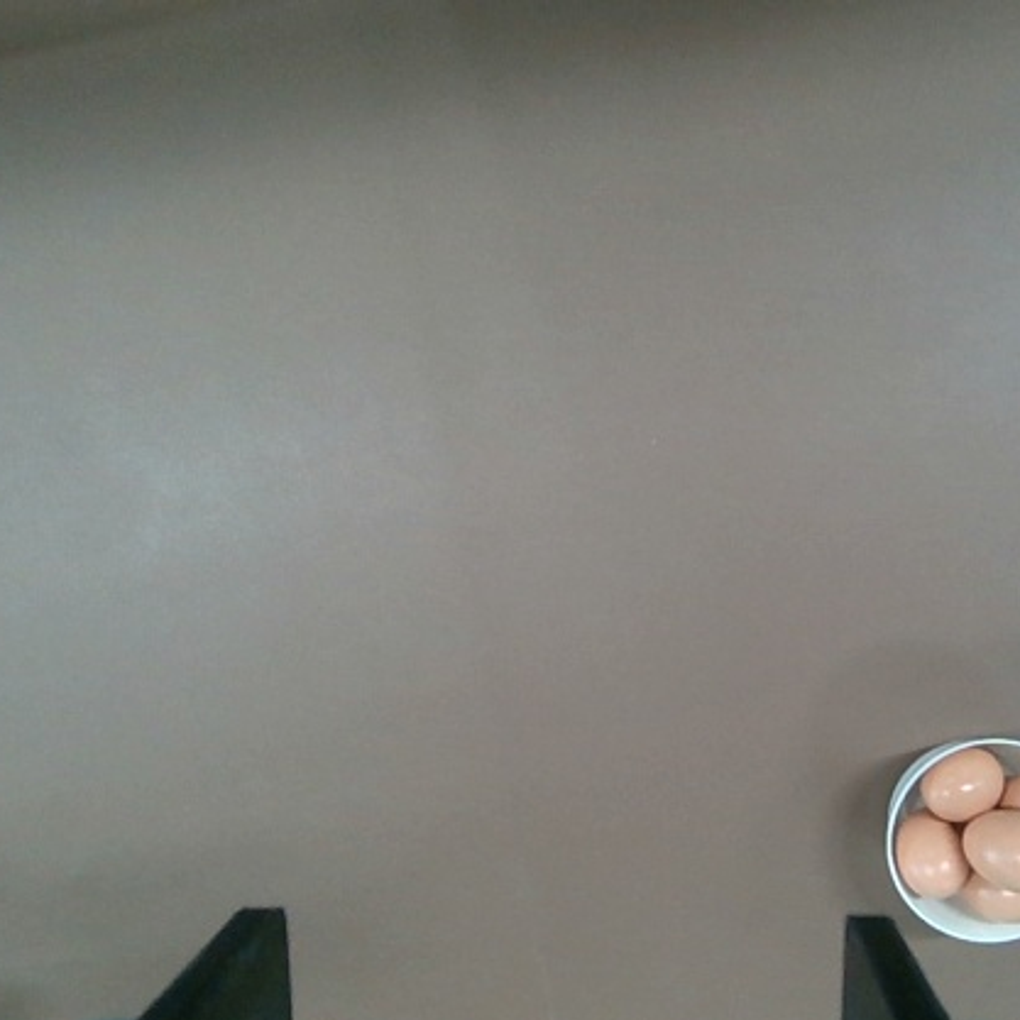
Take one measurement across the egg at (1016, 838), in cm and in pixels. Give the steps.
Real size ≈ 4.2 cm
Edge pixels: (1016, 810), (1016, 889)
Size in the image = 889 − 810 = 79 px
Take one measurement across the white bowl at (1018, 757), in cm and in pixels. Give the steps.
Real size ≈ 11.4 cm
Edge pixels: (991, 739), (991, 942)
Size in the image = 942 − 739 = 203 px
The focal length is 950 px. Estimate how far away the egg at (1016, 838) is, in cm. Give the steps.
Distance = focal length × real size ÷ size in the image = 950 × 4.2 ÷ 79 = 50.5 cm
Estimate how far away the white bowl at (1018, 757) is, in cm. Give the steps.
Distance = focal length × real size ÷ size in the image = 950 × 11.4 ÷ 203 = 53.3 cm
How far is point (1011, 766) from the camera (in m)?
0.55
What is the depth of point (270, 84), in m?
0.55
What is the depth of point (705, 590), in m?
0.56
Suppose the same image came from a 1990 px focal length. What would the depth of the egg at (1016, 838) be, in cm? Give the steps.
Distance = focal length × real size ÷ size in the image = 1990 × 4.2 ÷ 79 = 105.8 cm
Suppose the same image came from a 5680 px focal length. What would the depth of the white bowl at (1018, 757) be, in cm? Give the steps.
Distance = focal length × real size ÷ size in the image = 5680 × 11.4 ÷ 203 = 319.0 cm
